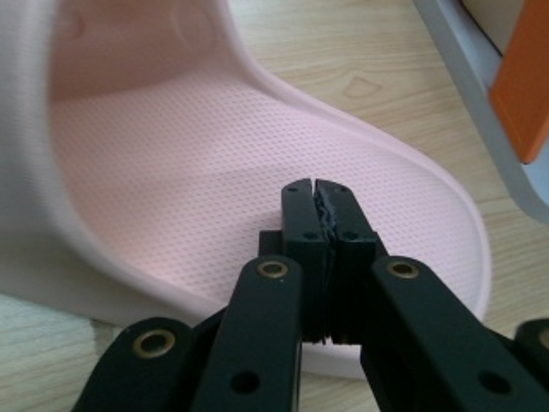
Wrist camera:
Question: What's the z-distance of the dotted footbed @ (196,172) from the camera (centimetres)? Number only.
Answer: 12.5

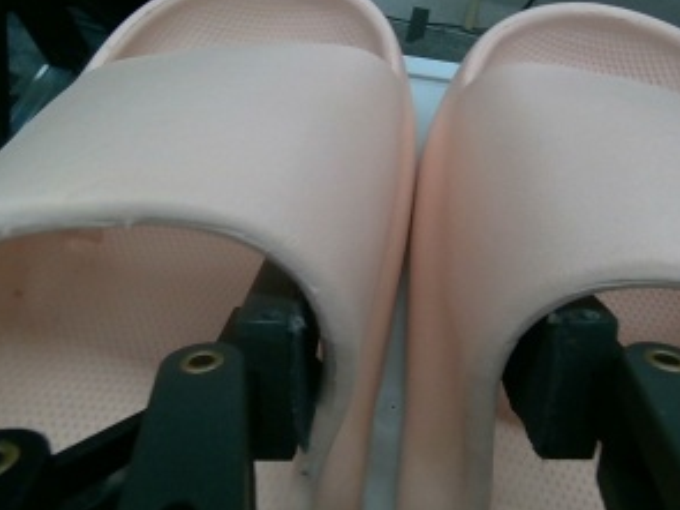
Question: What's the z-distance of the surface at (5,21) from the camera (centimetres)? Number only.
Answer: 126.7

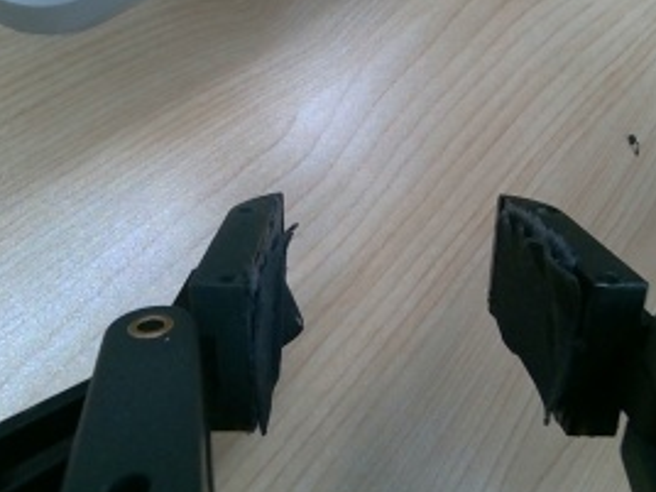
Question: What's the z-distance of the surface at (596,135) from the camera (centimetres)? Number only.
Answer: 21.5

